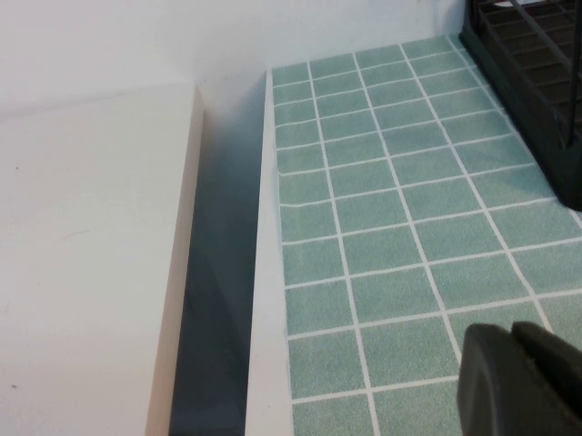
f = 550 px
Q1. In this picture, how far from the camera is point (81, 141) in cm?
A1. Its depth is about 56.2 cm.

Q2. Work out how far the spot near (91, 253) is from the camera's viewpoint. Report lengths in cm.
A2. Maybe 42.6 cm.

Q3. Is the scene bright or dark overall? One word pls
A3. Bright

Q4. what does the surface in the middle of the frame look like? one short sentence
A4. It's a pale green surface with a grid of white lines, like tiles.

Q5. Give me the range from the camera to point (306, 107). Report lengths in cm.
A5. It's roughly 55.1 cm from the lens.

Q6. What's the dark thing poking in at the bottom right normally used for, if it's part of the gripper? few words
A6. Grasping and holding objects

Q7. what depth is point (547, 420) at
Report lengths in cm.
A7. It's about 7.7 cm away.

